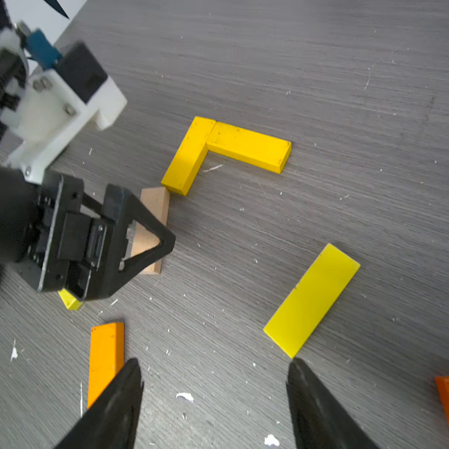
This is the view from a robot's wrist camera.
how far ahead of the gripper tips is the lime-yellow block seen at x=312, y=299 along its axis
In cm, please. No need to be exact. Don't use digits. Nine centimetres.
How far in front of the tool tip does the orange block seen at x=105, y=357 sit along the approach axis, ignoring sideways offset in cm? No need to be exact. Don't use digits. Ten centimetres.
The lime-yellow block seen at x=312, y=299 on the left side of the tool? No.
